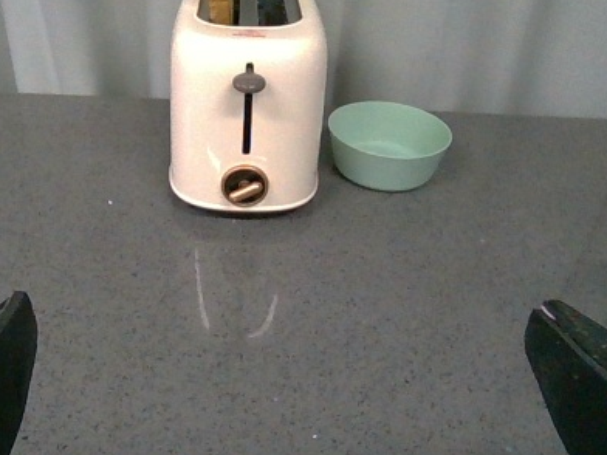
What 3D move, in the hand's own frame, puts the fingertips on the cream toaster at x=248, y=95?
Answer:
0.013 meters right, 0.103 meters down, 0.362 meters forward
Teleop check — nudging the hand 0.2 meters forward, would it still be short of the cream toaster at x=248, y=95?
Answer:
yes
